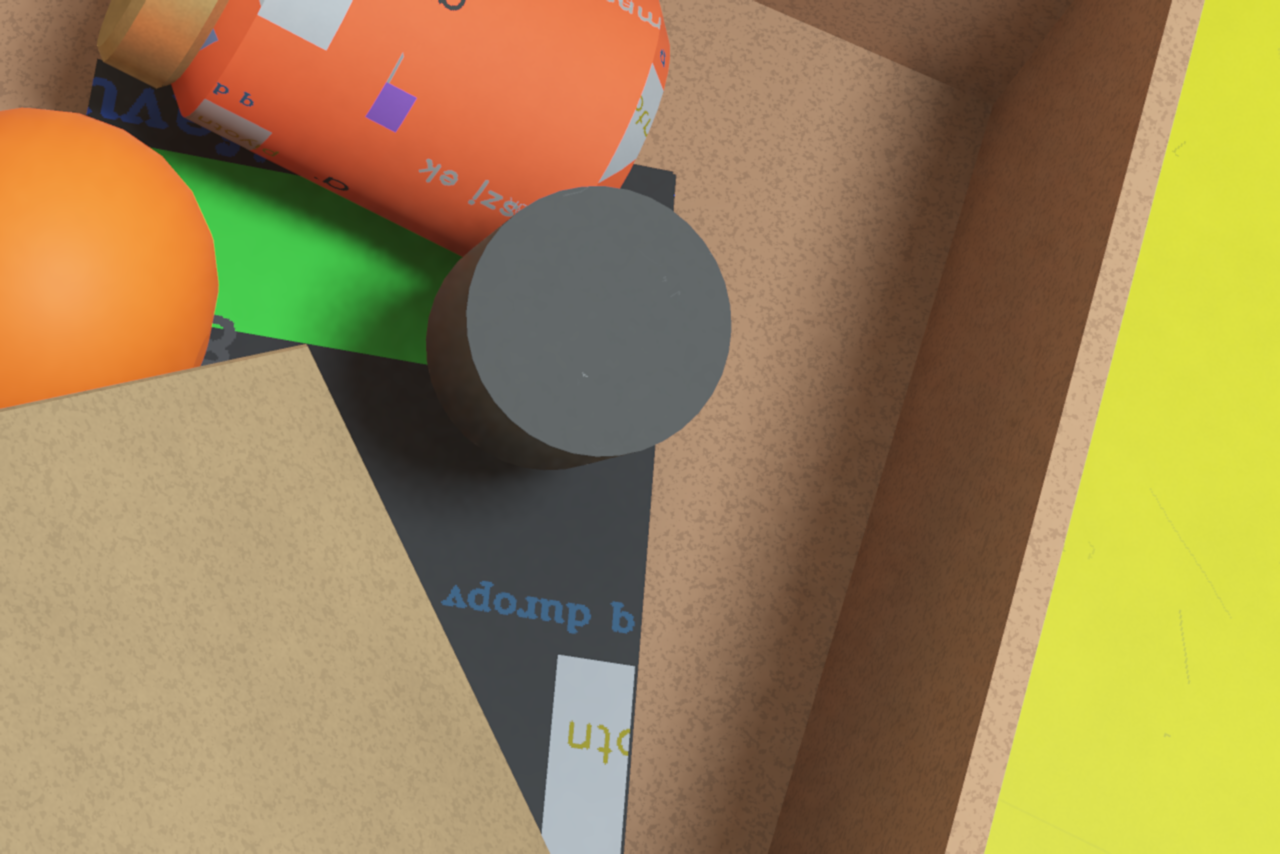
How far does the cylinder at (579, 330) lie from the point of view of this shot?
42.2 centimeters
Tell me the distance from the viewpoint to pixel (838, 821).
44.7 centimeters
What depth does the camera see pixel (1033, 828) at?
51.2 centimeters
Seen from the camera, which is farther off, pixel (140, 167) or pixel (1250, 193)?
pixel (1250, 193)
